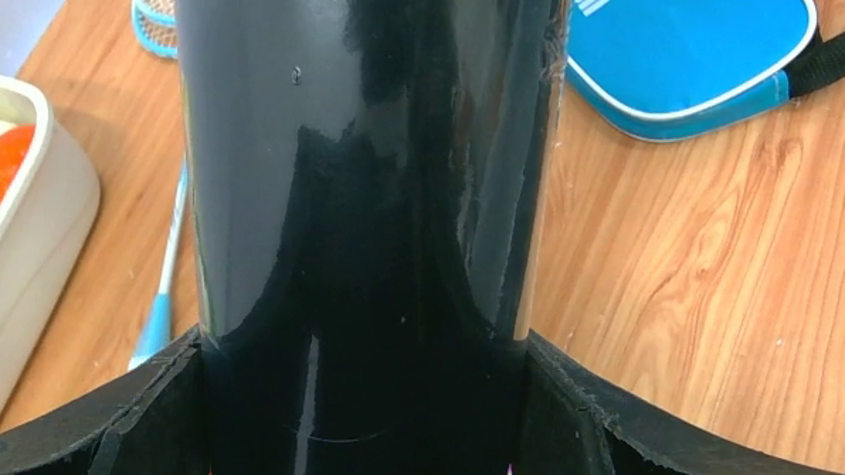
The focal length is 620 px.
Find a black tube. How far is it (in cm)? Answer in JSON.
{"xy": [373, 26], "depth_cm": 8.1}
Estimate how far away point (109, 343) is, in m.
0.408
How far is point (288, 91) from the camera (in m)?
0.086
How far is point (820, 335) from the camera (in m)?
0.248
